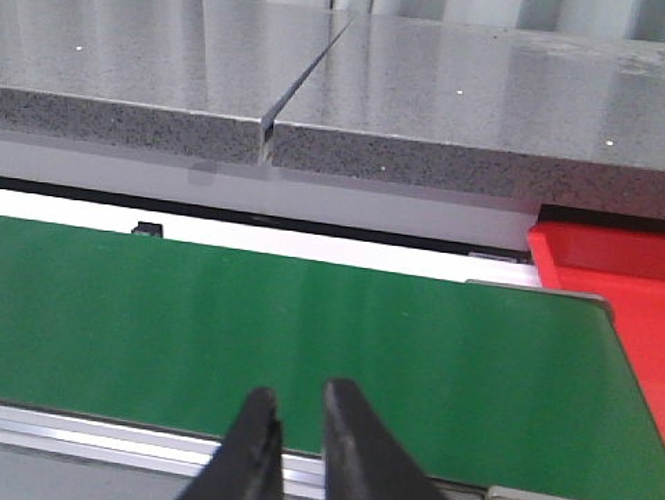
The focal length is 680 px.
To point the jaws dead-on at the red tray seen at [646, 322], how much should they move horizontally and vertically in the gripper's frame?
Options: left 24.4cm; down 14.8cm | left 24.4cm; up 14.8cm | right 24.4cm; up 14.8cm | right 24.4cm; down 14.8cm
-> right 24.4cm; down 14.8cm
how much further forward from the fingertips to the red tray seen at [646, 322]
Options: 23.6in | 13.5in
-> 13.5in
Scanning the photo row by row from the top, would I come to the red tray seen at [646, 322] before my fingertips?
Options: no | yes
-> yes
